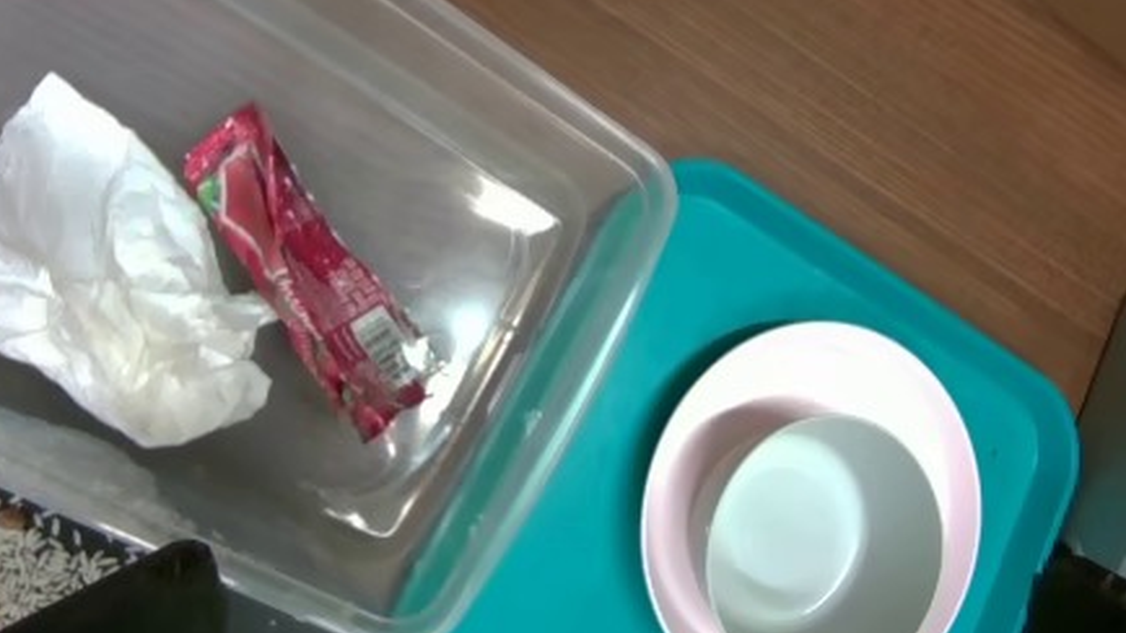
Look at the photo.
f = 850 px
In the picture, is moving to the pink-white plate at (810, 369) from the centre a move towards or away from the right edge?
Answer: Towards.
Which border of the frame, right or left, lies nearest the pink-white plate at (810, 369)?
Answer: Right.
